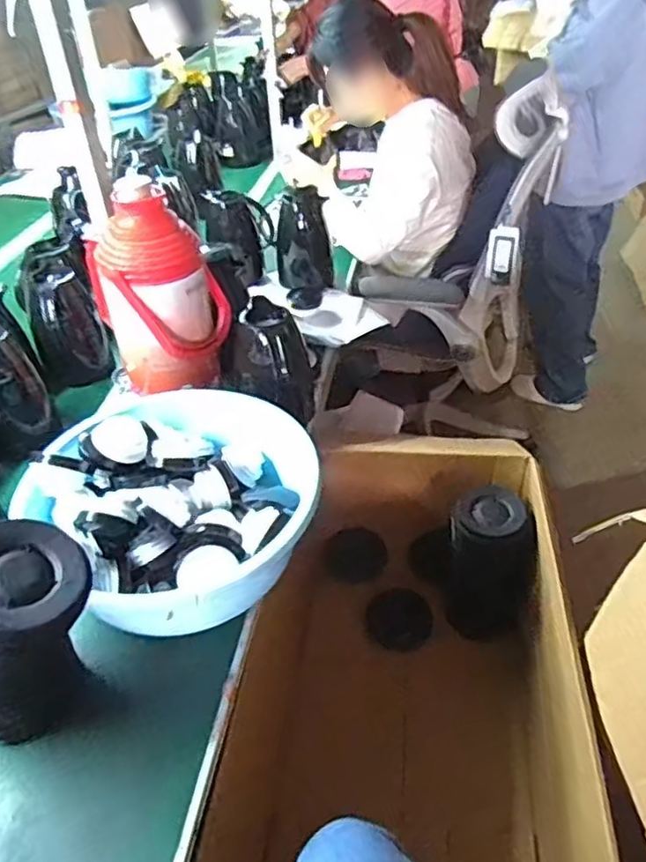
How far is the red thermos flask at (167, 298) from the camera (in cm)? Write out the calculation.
Endpoints: (119, 178), (207, 387)
Real size ≈ 34.7 cm
Size in the image = √((207 - 119)² + (387 - 178)²) = 227 px
Focal length ≈ 650 px
Depth = focal length × real size / size in the image = 650 × 34.7 / 227 = 99.4 cm
